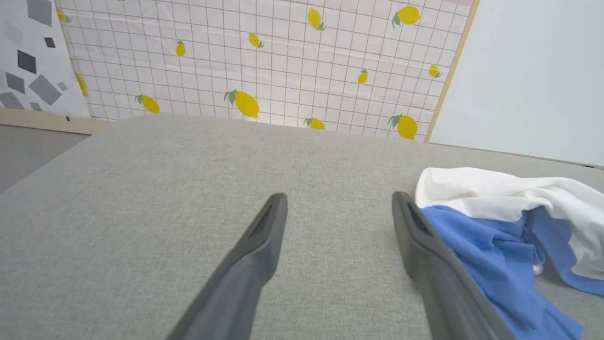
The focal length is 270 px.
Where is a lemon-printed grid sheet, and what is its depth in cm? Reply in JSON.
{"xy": [328, 62], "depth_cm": 87.4}
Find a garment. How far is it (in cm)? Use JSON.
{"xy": [508, 220], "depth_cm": 23.3}
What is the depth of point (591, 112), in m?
1.176
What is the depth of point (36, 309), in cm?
17.0
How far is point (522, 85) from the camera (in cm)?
110.8
